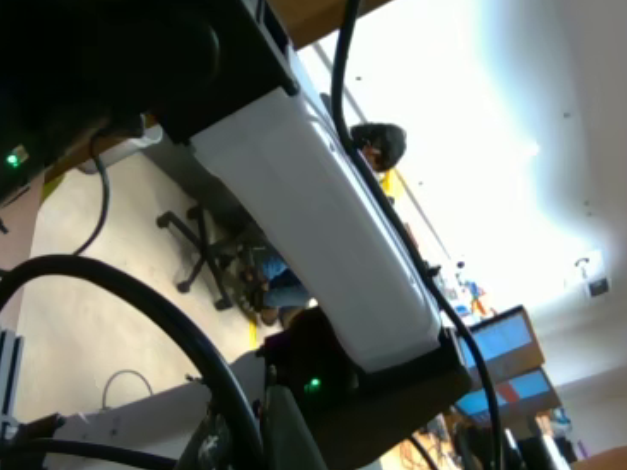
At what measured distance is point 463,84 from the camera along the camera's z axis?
9.011 ft

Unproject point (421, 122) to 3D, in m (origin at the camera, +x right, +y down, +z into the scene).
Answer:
(0.547, -0.582, 2.901)

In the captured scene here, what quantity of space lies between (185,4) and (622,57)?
9.889ft

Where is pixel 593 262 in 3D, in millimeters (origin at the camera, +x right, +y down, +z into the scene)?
(1845, 179, 3845)

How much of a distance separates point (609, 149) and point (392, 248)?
327.9 centimetres

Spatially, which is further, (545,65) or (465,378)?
(545,65)

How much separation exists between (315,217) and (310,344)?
0.435ft

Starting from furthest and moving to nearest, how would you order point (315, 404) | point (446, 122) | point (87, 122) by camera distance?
1. point (446, 122)
2. point (315, 404)
3. point (87, 122)

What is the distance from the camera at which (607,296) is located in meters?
4.136

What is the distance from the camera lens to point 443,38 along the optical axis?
2.552m

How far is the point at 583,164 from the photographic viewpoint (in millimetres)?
3193

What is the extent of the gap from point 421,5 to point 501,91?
0.644 m

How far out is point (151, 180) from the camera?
9.320 ft

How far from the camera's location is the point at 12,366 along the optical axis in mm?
592

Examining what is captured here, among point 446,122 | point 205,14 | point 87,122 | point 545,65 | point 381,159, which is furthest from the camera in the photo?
point 446,122

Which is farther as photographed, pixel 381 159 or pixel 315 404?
pixel 381 159

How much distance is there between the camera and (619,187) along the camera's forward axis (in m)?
3.354

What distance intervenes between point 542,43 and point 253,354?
2653mm

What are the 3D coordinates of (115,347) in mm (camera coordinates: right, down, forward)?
(-755, 429, 2059)

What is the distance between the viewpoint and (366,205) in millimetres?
271

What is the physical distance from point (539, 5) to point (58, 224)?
2220 millimetres

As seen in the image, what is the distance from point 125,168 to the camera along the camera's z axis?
2.657 meters
